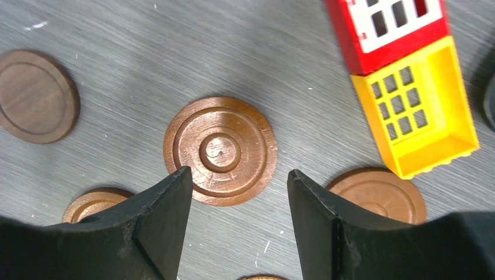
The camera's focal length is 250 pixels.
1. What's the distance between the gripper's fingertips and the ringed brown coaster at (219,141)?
about 99 millimeters
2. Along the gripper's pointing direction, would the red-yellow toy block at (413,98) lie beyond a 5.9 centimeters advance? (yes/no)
yes
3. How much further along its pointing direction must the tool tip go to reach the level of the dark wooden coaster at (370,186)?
about 41 millimeters
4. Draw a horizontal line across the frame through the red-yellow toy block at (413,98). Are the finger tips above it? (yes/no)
no
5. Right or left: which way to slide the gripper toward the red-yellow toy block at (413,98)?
right
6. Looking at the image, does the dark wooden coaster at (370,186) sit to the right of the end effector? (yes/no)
yes
